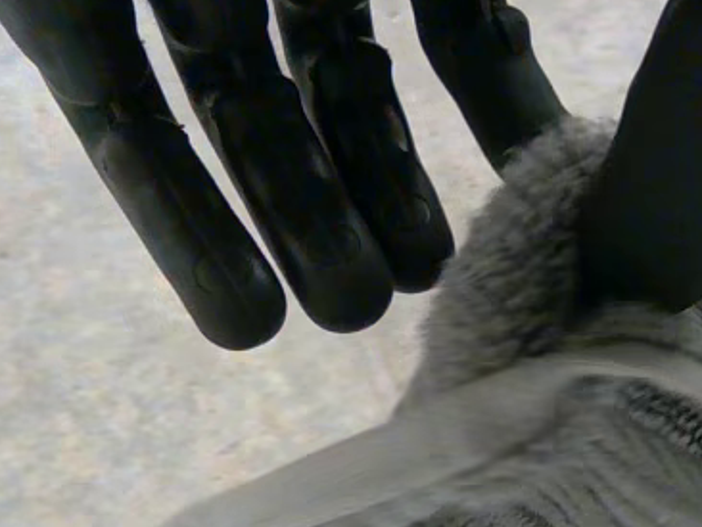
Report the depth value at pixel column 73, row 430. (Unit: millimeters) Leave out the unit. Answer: 655
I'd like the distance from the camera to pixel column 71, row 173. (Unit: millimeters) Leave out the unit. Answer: 651
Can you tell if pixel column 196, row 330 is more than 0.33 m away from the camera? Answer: Yes
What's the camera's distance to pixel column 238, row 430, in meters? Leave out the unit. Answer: 0.691
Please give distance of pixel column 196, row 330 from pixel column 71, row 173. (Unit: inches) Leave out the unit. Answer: 6.4
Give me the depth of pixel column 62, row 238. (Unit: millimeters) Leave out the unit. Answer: 650
